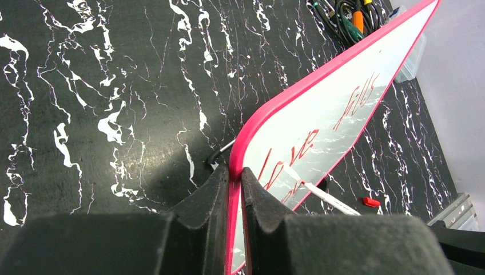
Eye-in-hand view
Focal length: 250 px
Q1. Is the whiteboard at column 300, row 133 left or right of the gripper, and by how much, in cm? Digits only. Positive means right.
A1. 5.0

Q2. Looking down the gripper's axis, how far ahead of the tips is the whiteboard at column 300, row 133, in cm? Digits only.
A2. 4.2

